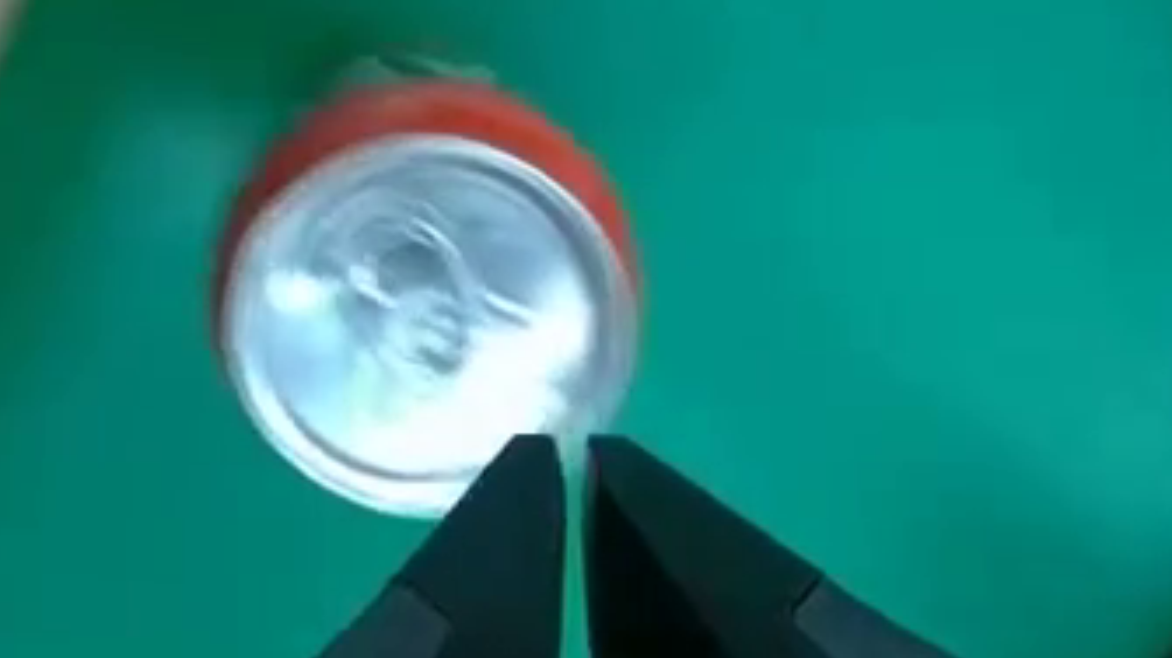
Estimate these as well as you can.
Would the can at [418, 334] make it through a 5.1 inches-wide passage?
Yes.
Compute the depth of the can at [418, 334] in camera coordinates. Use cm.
Around 16.2 centimetres.
